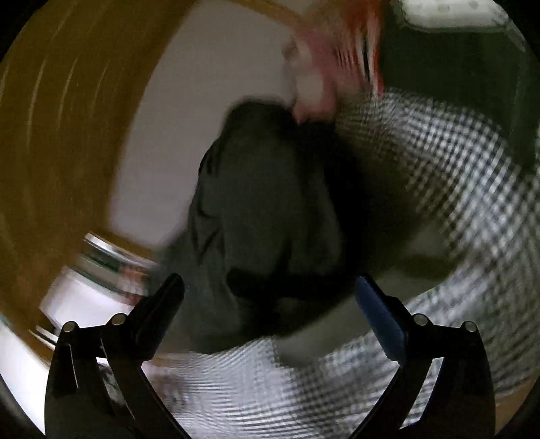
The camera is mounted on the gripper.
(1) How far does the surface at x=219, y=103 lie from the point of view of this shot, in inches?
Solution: Estimated at 38.7in.
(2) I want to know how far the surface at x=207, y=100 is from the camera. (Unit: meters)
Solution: Its depth is about 0.967m.
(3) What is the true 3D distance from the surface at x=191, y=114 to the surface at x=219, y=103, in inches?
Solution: approx 6.5in
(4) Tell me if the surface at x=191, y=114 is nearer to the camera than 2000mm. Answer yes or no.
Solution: yes
